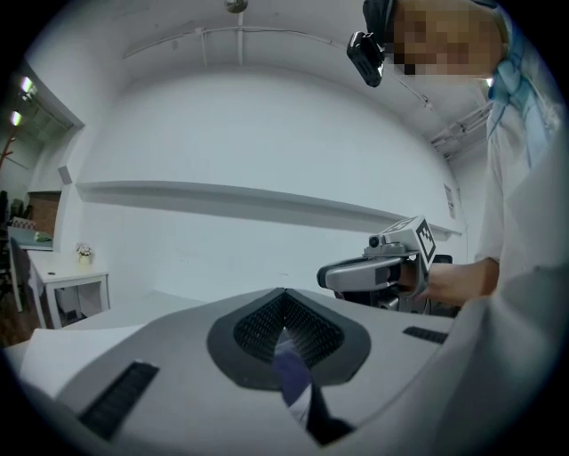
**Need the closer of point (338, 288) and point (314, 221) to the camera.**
Point (338, 288) sits closer.

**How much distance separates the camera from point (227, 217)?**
Looks like 82.5 centimetres.

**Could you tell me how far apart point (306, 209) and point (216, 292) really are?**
~81.7 centimetres

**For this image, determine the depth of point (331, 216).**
The camera is 94.1 centimetres from point (331, 216).

